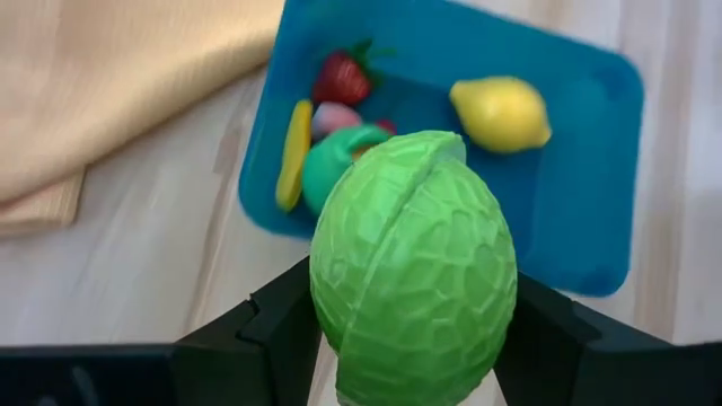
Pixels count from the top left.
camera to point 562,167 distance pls 24 centimeters
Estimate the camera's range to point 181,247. 24 centimeters
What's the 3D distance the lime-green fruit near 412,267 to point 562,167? 22 centimeters
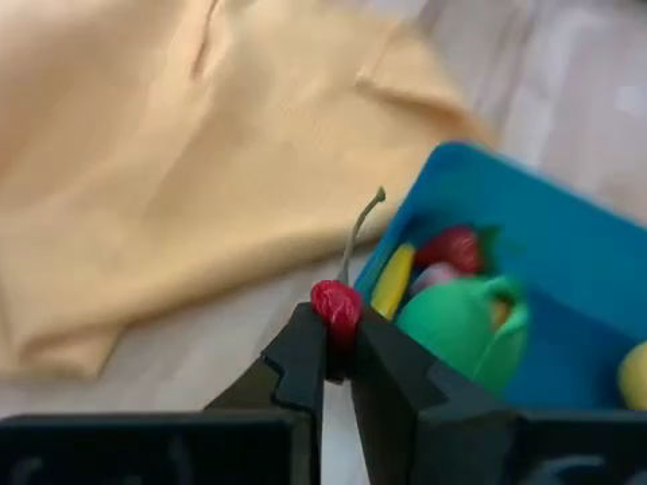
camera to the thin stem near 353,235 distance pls 27 centimeters
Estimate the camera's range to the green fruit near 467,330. 20 centimeters
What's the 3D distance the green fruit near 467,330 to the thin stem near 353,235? 9 centimeters
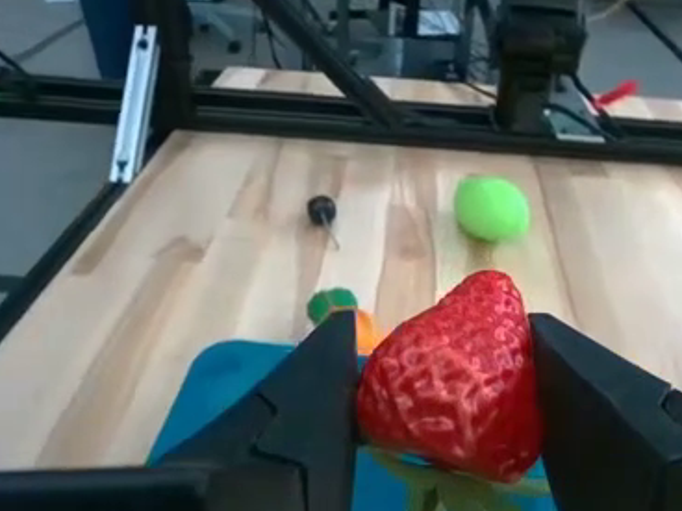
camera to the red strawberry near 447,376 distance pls 9 centimeters
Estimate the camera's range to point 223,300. 43 centimeters
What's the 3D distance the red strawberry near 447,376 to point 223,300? 36 centimeters
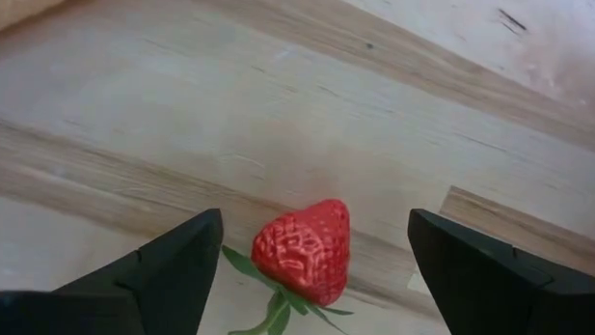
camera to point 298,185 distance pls 11 centimeters
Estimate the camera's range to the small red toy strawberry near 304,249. 9 centimeters
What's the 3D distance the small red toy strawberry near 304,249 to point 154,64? 7 centimeters
